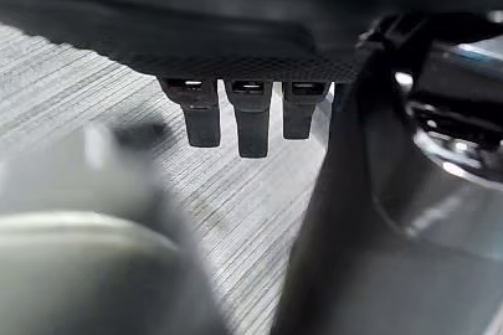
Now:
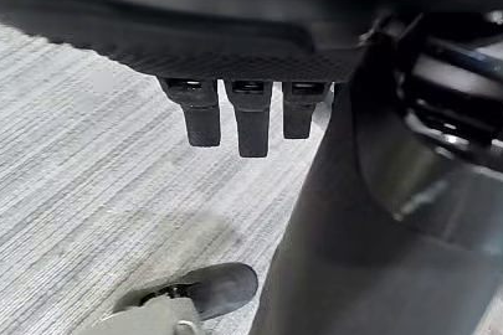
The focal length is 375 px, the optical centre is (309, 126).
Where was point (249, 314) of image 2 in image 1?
hidden
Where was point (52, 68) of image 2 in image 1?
out of view
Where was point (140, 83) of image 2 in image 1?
hidden
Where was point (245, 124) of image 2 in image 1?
on the gripper
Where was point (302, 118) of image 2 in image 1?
on the gripper
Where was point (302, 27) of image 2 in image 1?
on the gripper
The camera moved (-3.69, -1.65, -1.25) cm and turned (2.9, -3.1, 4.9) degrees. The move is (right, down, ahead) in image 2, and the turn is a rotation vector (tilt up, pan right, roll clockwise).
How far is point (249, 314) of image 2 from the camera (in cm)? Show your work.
In image 1: hidden, so can't triangulate
Depth by eye ≈ 60.2 cm
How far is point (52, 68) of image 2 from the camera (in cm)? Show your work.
In image 1: out of view, so can't triangulate
Depth by eye ≈ 60.5 cm
